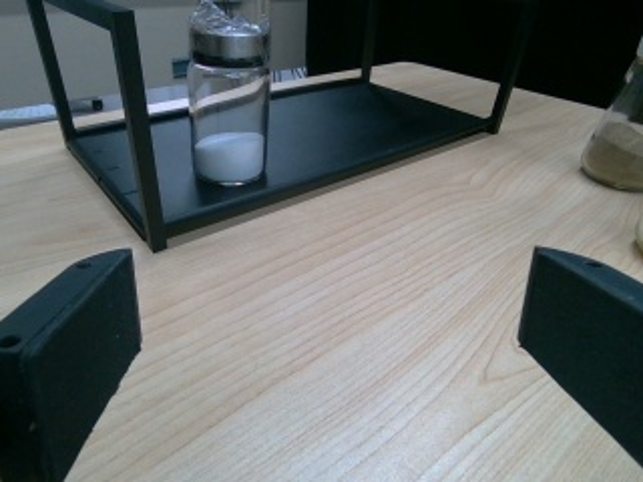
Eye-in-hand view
[request] Which one is less deep in the scene, point column 260, row 408 or point column 461, row 246?
[reply] point column 260, row 408
[request] What distance is point column 515, row 326 from the camera at?
[reply] 9.7 inches
[request] Does the camera see point column 211, row 310 from a shorter distance than point column 139, row 372? Reply YES or NO.
[reply] NO
[request] depth of point column 537, row 221
[reply] 13.7 inches
[request] How far from the camera would you say point column 27, row 103 is?
[reply] 52.7 inches
[request] what's the real distance point column 515, row 326 to point column 211, row 310
[reply] 6.5 inches
